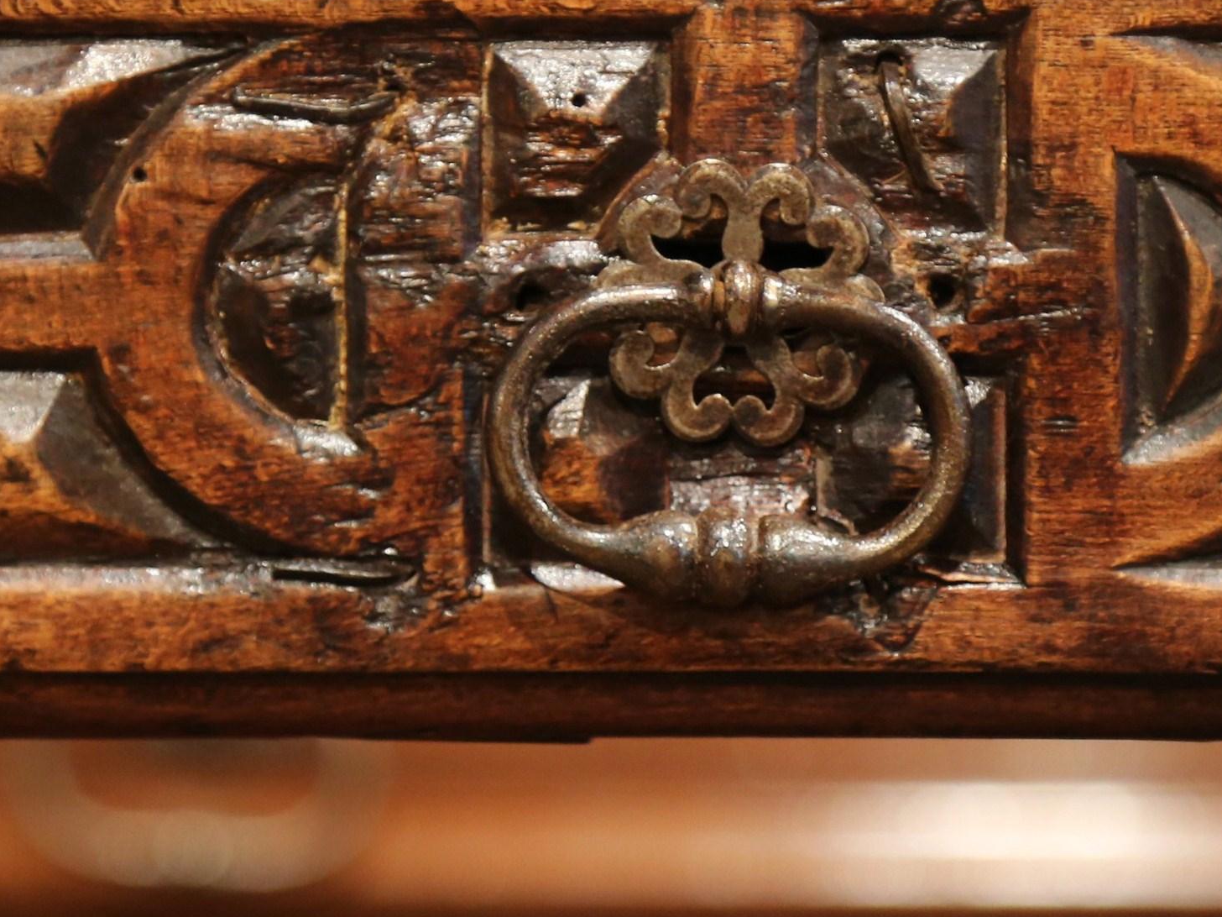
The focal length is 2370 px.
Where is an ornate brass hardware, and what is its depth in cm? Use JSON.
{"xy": [789, 366], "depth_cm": 35.0}
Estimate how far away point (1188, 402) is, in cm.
35.4
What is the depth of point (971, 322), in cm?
35.1
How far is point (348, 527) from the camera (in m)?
0.35
